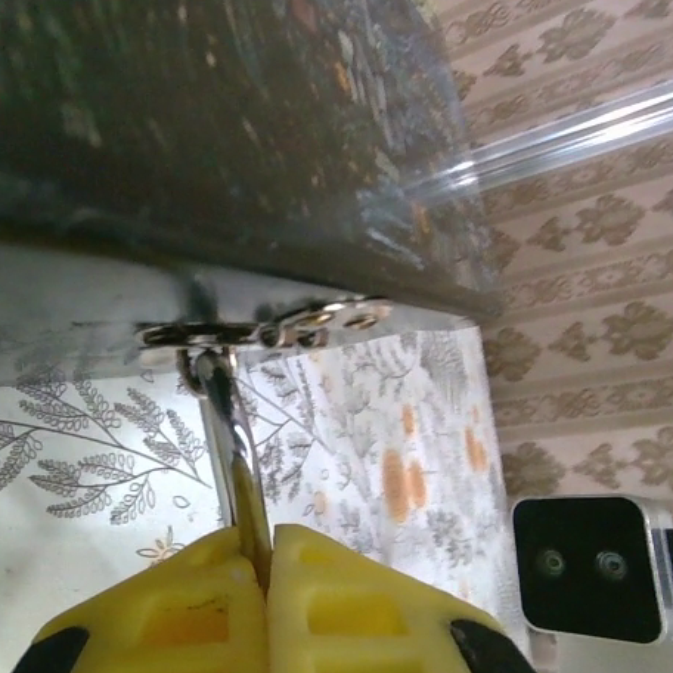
Operator: what's the forward distance to the hasp seen at (267, 329) from the fingertips along the gripper's axis
Report lengths in cm. Reply in plain English.
Robot: Around 0.5 cm to go.
Operator: what's the in-plane offset to the hasp seen at (267, 329) from the tool tip's line
Report lengths in cm. Reply in plain English.
Robot: You'd go 0.0 cm left and 3.8 cm up.
